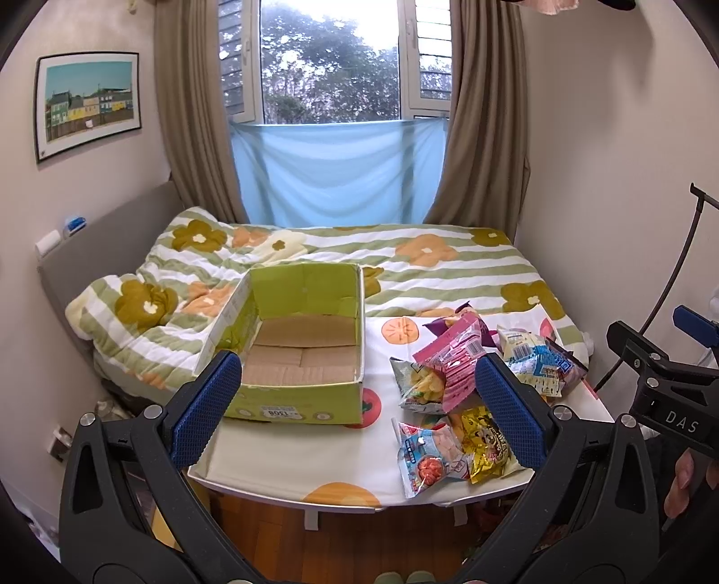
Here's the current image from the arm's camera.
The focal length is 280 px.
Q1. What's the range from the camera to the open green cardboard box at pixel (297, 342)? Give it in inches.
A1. about 24.7 inches

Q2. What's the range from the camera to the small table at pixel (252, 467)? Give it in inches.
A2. about 14.1 inches

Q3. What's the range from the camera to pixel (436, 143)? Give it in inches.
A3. about 59.9 inches

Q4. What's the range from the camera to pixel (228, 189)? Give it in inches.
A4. about 62.1 inches

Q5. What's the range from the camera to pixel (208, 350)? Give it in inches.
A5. about 17.2 inches

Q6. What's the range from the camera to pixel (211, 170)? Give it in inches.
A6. about 57.8 inches

